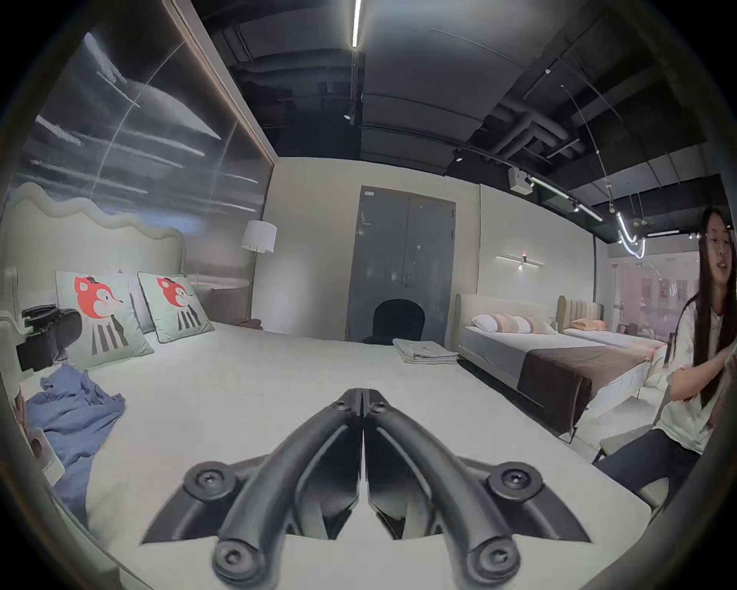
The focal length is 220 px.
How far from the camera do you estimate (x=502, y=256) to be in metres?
3.044

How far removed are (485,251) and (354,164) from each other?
7.835 ft

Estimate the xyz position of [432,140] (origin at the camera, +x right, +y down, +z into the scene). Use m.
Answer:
(0.801, -1.938, 2.206)

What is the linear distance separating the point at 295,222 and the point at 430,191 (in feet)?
6.674

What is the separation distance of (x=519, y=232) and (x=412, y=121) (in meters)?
2.545

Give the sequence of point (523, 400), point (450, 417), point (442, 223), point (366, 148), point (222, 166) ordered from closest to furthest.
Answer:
point (450, 417), point (523, 400), point (222, 166), point (366, 148), point (442, 223)

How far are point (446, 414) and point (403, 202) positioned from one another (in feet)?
9.636

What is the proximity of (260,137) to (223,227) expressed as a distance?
51.68 inches

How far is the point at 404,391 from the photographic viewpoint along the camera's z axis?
0.721 metres

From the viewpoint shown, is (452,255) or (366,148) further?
(452,255)

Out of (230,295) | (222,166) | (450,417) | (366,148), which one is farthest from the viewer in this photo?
(366,148)

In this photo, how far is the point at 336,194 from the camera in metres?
2.868

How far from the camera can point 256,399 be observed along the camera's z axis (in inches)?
20.65

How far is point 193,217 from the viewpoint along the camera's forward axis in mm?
1403

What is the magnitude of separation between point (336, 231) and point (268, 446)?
281.5 cm

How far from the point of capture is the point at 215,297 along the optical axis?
192.8cm

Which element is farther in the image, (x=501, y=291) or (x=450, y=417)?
(x=501, y=291)

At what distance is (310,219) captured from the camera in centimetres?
285.5

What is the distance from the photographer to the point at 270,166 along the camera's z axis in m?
2.705

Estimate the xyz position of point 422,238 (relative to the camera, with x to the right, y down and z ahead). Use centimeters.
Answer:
(76.0, -81.6, 298.0)

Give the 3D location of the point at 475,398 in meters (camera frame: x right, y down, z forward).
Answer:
(0.384, 0.368, 0.671)

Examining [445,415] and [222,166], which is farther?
[222,166]

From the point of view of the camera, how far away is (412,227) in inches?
116.72
